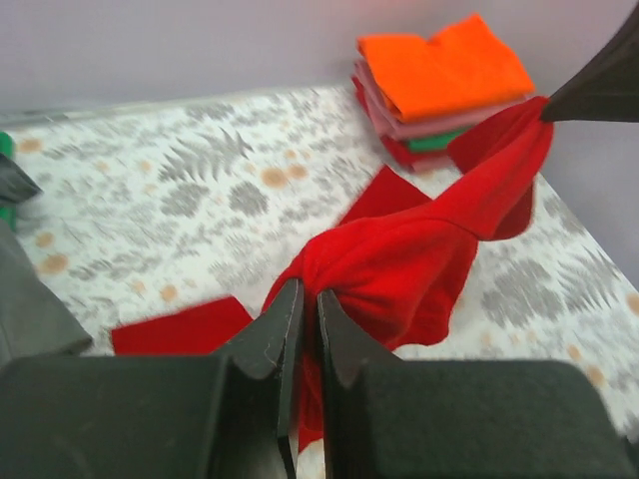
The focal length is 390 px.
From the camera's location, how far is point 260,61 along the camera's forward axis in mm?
681

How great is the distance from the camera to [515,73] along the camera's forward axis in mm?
636

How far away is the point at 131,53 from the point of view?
583mm

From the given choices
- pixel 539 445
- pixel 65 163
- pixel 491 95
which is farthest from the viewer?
pixel 491 95

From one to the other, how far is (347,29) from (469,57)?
218mm

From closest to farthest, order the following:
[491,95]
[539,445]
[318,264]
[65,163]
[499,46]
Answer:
1. [539,445]
2. [318,264]
3. [65,163]
4. [491,95]
5. [499,46]

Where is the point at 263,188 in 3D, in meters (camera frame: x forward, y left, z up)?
(0.598, 0.074, 0.084)

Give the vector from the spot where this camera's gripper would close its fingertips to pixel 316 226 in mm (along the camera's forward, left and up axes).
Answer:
(433, -8, 43)

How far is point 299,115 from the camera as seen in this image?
69.4 centimetres

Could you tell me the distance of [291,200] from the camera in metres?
0.597

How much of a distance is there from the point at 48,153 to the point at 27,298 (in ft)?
0.854

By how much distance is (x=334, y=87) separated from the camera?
752 millimetres

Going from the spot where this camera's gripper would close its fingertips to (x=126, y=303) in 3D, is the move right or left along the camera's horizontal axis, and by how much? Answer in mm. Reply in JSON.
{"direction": "left", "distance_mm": 223}

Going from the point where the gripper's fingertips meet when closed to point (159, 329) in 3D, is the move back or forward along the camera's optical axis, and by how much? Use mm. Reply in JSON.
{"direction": "forward", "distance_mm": 308}

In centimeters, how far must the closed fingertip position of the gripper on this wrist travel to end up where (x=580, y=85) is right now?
33.6

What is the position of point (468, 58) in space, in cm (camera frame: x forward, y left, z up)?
(65.8, -26.7, 31.4)

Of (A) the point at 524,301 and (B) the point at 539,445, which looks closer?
(B) the point at 539,445

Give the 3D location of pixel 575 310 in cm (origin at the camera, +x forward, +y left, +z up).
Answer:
(59.9, -40.8, -10.5)

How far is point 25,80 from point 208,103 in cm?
26.0

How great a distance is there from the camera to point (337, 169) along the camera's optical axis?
0.648 metres

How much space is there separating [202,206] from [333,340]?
1.659 feet

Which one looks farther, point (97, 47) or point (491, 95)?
point (491, 95)

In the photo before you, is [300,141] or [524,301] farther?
[300,141]

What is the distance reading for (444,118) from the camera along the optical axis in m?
0.614

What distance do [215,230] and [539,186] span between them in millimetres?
596

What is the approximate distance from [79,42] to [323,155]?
1.279 ft

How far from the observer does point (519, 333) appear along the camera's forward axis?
55.8 centimetres
